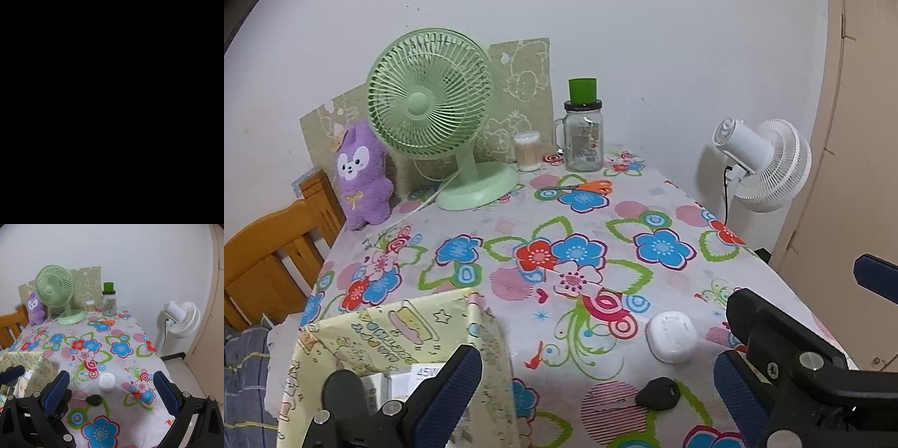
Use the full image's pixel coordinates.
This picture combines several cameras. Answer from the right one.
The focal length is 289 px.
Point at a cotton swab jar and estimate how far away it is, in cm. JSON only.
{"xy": [528, 151], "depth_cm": 54.5}
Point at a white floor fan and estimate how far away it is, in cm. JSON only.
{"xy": [765, 165], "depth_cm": 63.4}
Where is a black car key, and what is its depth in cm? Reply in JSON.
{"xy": [658, 394], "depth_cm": 22.4}
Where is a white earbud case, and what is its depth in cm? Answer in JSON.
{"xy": [671, 336], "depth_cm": 25.4}
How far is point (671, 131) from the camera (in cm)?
71.6
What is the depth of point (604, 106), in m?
0.612
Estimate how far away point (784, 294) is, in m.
0.307
